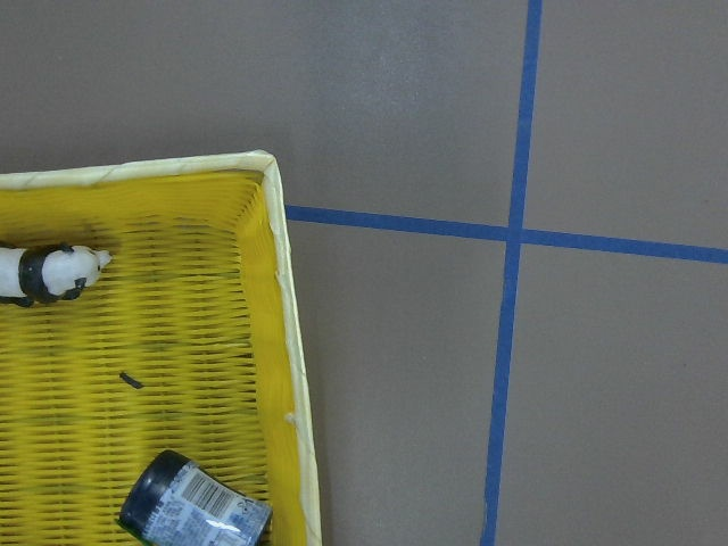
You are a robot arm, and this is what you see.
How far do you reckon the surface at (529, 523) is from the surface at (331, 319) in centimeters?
19.4 cm
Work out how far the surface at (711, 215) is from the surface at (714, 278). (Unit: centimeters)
4.4 cm
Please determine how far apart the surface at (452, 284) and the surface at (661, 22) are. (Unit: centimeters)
24.4 cm
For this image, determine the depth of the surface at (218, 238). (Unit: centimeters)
34.9 cm
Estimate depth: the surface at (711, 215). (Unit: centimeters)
37.0 cm
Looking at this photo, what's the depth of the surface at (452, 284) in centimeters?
36.4 cm
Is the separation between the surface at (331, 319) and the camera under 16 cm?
no
